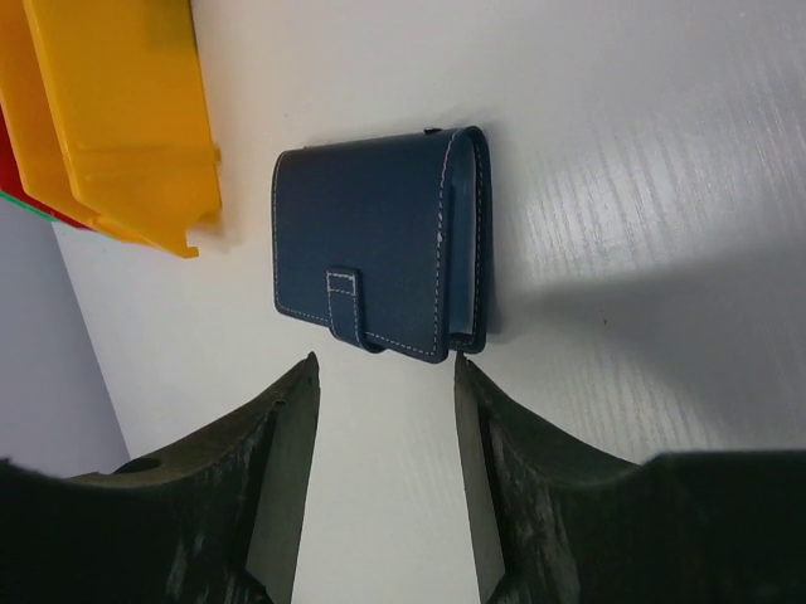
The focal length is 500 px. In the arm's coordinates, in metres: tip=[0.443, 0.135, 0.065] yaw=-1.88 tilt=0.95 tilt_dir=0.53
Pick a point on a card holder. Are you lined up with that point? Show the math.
Card holder: pixel (382, 220)
Going straight down, the gripper lands at: (437, 349)
Gap right in the picture ≈ -0.029 m
Gap up in the picture ≈ 0.040 m
Picture right, in the arm's axes = (cos(yaw), sin(yaw)) = (cos(-1.88), sin(-1.88)) = (-0.304, -0.953)
Picture up, in the arm's axes = (-sin(yaw), cos(yaw)) = (0.953, -0.304)
Move = gap right · picture right + gap up · picture up = -0.029 · (-0.304, -0.953) + 0.040 · (0.953, -0.304) = (0.047, 0.015) m
Goal = tip + move = (0.443, 0.135) + (0.047, 0.015) = (0.490, 0.150) m
Length of the move = √(0.047² + 0.015²) = 0.049 m
Lined up (within 0.02 m)? 0.049 ≥ 0.02, so no
